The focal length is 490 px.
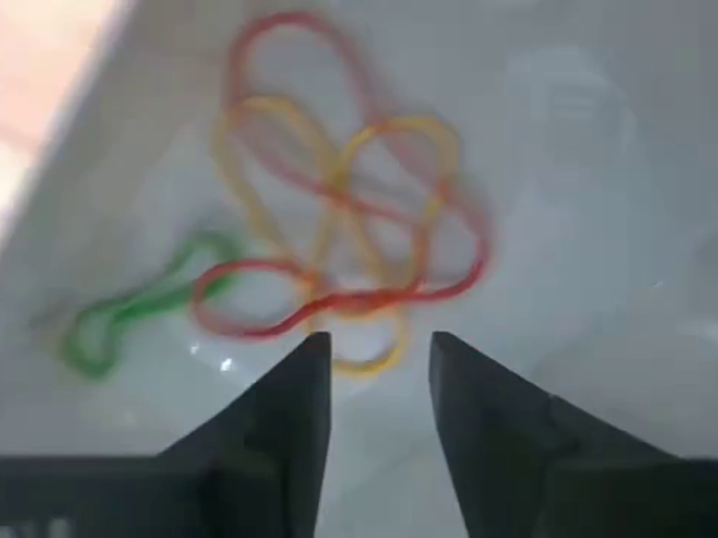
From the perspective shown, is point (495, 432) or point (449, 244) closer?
point (495, 432)

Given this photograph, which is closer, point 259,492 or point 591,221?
point 259,492

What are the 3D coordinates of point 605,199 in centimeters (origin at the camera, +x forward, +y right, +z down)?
(12.9, 6.4, -1.8)

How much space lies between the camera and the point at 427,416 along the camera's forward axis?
171 mm

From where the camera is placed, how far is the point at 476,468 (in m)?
0.09

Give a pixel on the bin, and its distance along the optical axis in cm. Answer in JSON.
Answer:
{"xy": [608, 180], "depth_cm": 12.6}

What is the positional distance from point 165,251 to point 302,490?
9.8 cm

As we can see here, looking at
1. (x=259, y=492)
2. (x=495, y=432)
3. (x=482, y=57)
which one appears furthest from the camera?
(x=482, y=57)

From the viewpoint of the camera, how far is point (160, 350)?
16.6cm

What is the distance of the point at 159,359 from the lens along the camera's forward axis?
0.552 feet

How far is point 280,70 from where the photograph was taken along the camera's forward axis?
0.393 feet

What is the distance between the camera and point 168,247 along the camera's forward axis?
5.74 inches

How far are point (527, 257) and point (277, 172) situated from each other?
74mm

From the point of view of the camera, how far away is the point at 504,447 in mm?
76

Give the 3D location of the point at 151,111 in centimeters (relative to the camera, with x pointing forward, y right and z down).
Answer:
(12.8, -5.6, -4.3)

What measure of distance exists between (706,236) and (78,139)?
0.17m

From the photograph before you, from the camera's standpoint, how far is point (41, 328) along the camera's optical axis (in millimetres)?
166

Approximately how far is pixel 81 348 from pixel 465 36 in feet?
0.51
